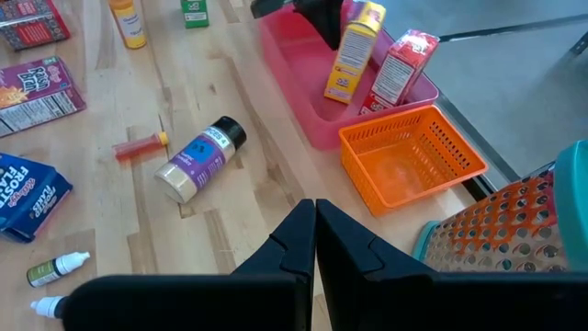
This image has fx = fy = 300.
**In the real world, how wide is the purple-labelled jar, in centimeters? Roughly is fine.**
4 cm

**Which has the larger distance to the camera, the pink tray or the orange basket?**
the pink tray

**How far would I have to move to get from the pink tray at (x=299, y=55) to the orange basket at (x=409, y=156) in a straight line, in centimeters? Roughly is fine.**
26 cm

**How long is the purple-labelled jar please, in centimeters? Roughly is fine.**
12 cm

